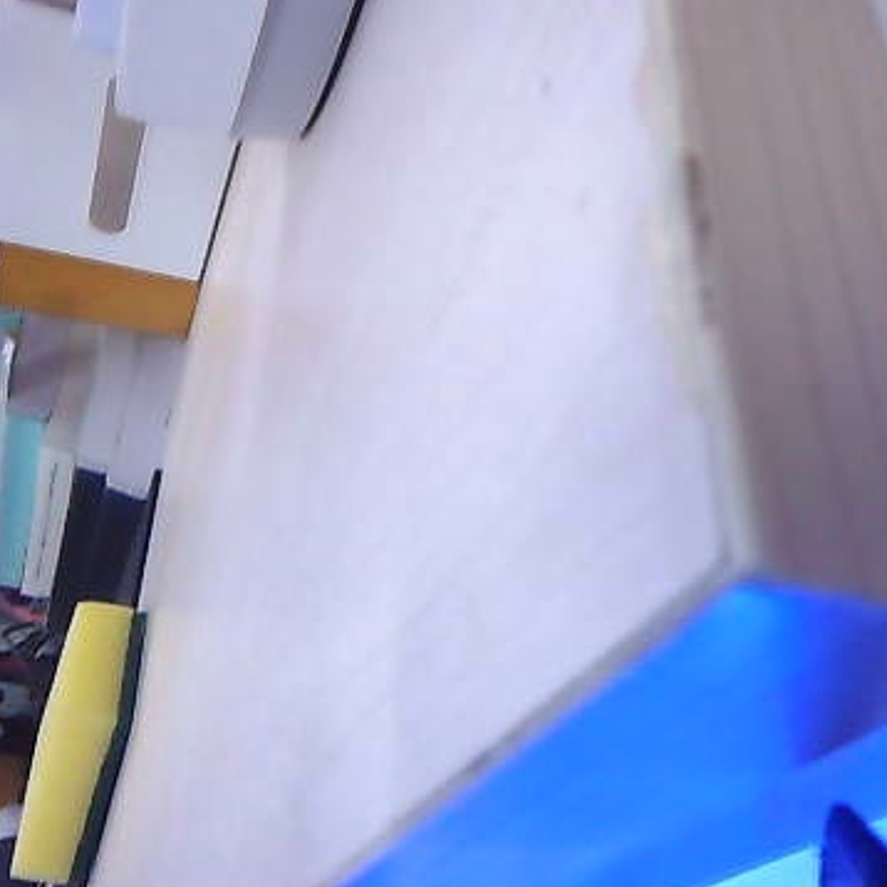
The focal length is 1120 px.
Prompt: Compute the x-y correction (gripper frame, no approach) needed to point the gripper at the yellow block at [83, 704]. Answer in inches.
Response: left by 6.2; down by 10.7

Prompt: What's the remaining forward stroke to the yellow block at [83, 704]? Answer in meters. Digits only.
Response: 0.258

